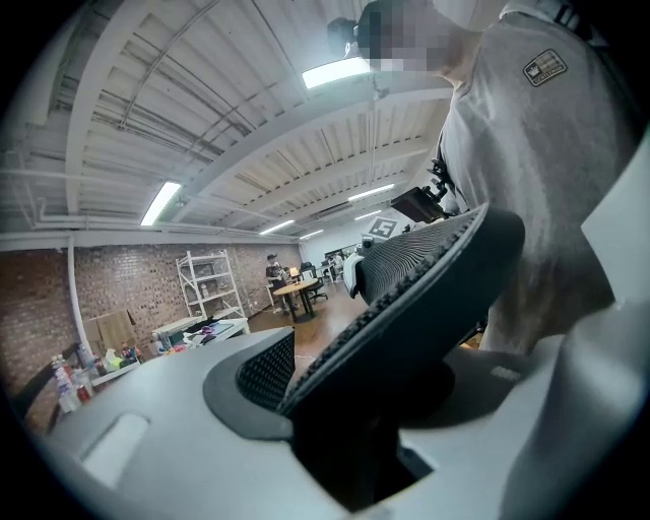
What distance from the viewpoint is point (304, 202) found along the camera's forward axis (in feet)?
15.008

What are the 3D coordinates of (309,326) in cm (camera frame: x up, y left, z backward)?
(-129.2, 30.9, -270.5)

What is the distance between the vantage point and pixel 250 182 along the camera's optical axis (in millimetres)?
2663

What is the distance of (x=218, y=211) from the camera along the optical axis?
3274 mm

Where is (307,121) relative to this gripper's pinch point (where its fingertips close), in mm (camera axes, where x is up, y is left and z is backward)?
(1608, 219, -1286)

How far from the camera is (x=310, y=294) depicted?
14.792ft

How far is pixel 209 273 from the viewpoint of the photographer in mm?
3270

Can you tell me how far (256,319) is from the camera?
12.842 ft

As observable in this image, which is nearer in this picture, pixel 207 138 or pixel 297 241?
pixel 207 138

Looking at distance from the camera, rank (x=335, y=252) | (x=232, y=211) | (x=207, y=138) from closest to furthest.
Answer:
(x=207, y=138)
(x=232, y=211)
(x=335, y=252)

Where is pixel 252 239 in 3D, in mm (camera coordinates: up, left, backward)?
(610, 2433, -4770)

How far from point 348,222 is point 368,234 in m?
4.485

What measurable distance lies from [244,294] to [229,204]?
8.521ft

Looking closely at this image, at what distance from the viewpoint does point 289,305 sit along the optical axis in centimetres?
316.2

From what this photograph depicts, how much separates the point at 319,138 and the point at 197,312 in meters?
4.084

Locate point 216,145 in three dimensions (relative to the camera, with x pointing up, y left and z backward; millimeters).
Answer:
(1504, 1461, -1519)

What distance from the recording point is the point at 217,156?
5.621 feet

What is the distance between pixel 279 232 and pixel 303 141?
10.735 feet

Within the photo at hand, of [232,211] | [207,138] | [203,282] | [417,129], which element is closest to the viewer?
[207,138]

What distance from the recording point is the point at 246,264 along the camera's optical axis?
463.9 cm

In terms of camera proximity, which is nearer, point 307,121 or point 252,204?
point 307,121

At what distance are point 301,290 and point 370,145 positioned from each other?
3.283 meters

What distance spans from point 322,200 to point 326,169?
167.7cm

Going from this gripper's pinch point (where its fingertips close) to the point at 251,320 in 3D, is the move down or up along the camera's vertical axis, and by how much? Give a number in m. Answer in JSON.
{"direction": "down", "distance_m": 1.731}

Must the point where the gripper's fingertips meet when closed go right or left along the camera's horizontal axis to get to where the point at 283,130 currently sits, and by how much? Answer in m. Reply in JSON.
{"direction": "left", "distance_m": 0.505}

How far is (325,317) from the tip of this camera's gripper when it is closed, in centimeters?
309.1
